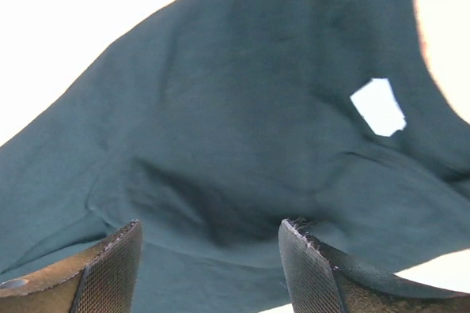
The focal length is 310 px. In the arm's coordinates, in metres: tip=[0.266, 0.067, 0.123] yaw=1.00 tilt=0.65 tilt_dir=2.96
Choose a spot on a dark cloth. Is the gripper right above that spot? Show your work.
Dark cloth: at (214, 126)
Going straight down, the gripper lands at: (248, 179)
Gap right in the image ~ -0.028 m
Gap up in the image ~ 0.042 m
Image right, in the arm's axes = (cos(yaw), sin(yaw)) = (cos(1.00), sin(1.00)) = (0.540, 0.841)
Image up, in the arm's axes = (-sin(yaw), cos(yaw)) = (-0.841, 0.540)
Move = gap right * image right + gap up * image up = -0.028 * (0.540, 0.841) + 0.042 * (-0.841, 0.540) = (-0.050, -0.001) m
New position = tip + move = (0.266, 0.067) + (-0.050, -0.001) = (0.216, 0.066) m
Distance to move = sqrt((-0.050)**2 + (-0.001)**2) = 0.050 m
Lined up (within 0.02 m)? 0.050 >= 0.02, so no
